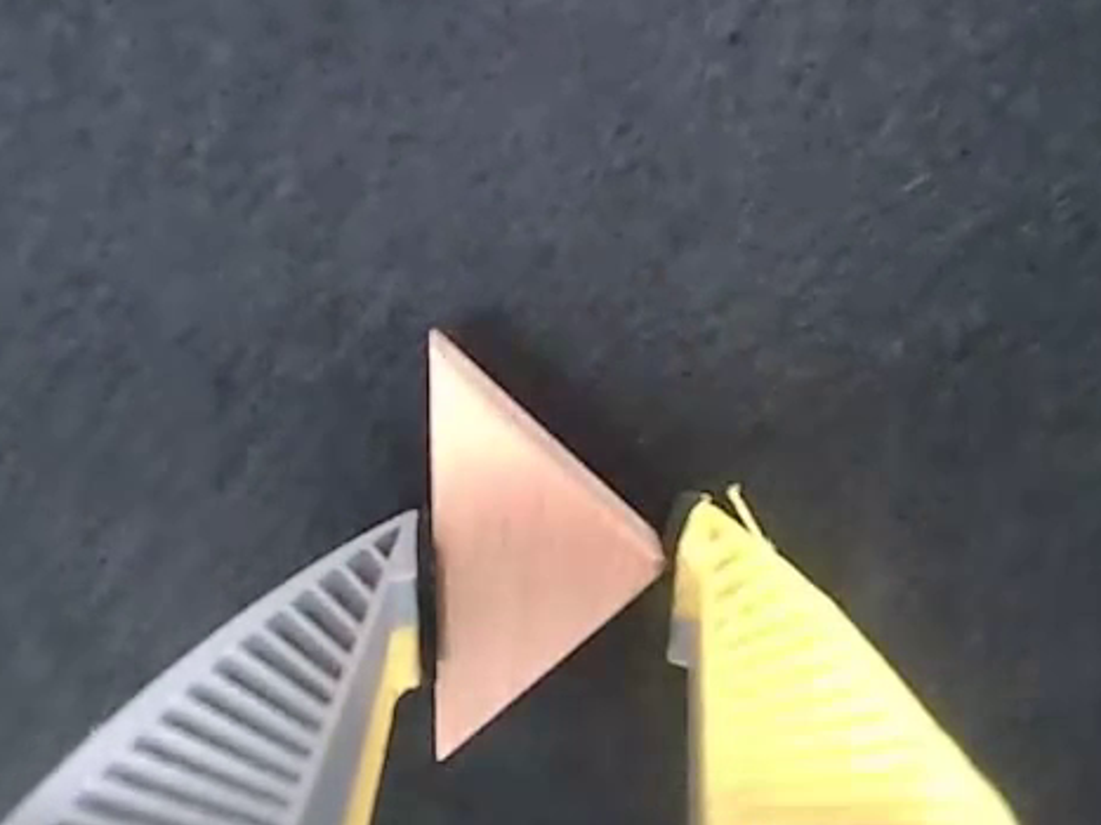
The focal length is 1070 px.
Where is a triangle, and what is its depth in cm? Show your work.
Pixel: (545, 555)
Edge pixels: (434, 544), (656, 539)
Span in the image = √((656 − 434)² + (544 − 539)²) = 222 px
Physical span ≈ 2.4 cm
Distance from the camera = focal length × physical span ÷ span in the image = 1070 × 2.4 ÷ 222 = 11.6 cm
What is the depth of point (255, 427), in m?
0.121
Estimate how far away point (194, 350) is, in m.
0.117
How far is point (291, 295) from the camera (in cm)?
11.5
